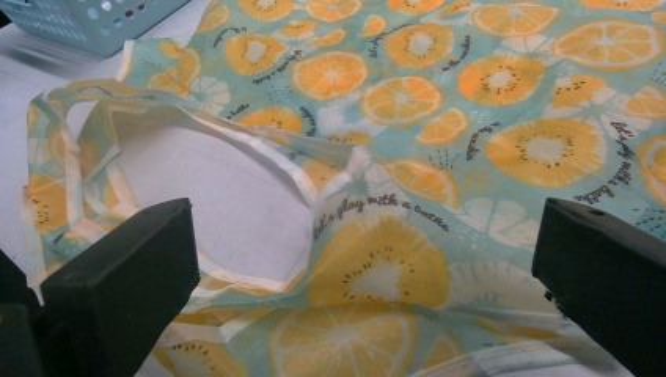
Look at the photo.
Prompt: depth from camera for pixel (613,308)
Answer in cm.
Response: 6.7

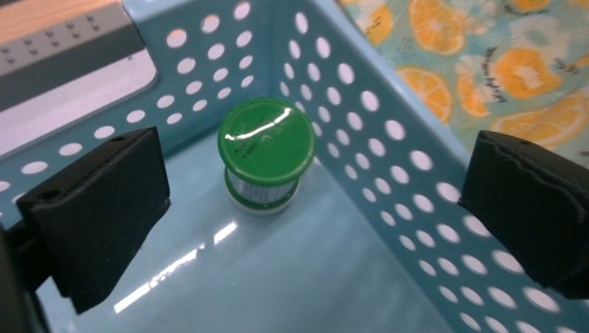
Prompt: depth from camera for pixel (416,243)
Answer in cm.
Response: 14.4

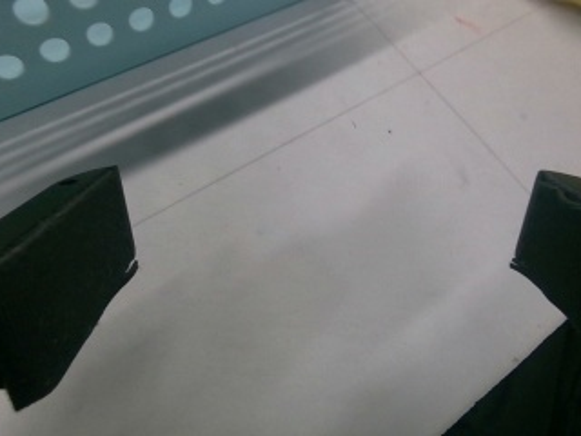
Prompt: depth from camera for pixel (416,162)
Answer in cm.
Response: 15.4

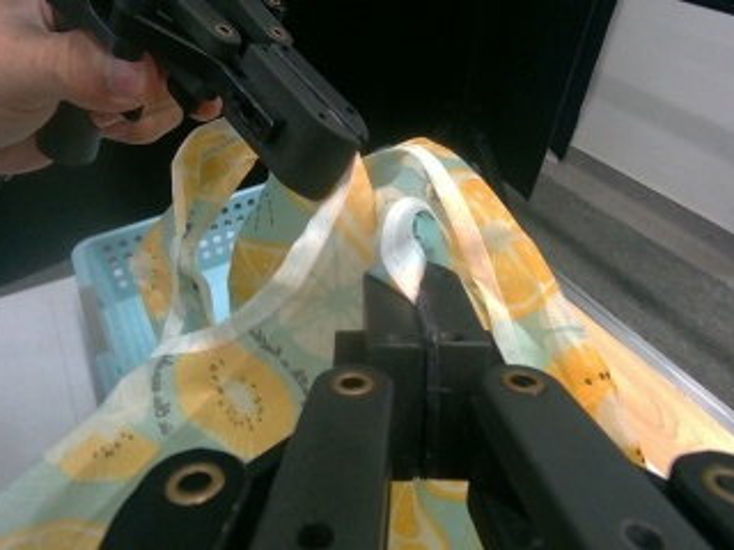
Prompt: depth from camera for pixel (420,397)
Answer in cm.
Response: 8.2

